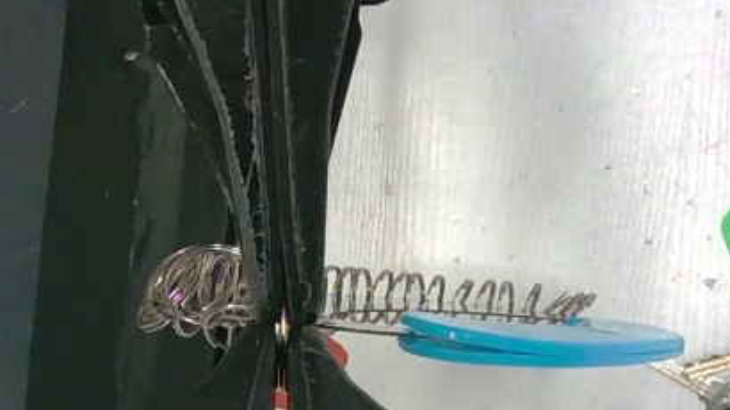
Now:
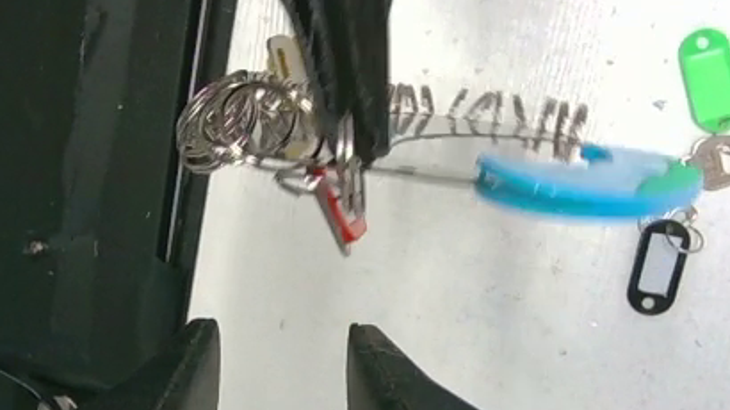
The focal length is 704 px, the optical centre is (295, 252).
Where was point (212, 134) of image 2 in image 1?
moved
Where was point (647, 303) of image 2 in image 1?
out of view
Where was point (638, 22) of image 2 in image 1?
[673, 200]
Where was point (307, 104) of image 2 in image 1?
moved
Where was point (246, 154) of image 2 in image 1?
moved
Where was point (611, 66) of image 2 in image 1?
[650, 246]
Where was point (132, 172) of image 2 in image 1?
[179, 369]
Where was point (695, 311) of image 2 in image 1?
out of view
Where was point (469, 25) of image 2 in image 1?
[496, 213]
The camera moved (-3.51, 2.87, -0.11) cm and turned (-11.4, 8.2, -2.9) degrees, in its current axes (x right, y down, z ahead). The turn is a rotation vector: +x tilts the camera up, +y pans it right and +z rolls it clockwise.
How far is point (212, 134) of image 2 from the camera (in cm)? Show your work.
In image 1: it moved, so can't triangulate
Estimated depth ≈ 15.5 cm
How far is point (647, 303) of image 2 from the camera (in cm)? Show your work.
In image 1: out of view, so can't triangulate
Estimated depth ≈ 35.1 cm
